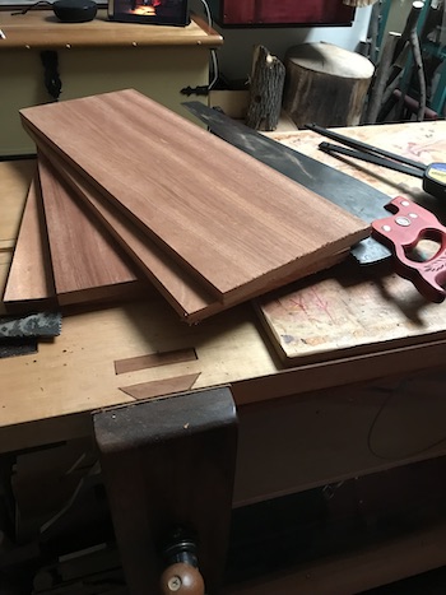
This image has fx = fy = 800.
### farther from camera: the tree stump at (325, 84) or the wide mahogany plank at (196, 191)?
The tree stump

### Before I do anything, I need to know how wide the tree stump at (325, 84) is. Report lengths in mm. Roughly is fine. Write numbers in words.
Two hundred twelve millimetres

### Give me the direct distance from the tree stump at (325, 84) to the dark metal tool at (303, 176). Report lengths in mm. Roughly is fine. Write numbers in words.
Nine hundred forty-one millimetres

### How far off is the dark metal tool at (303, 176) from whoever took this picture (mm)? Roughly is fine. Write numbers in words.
One thousand one hundred eighty-five millimetres

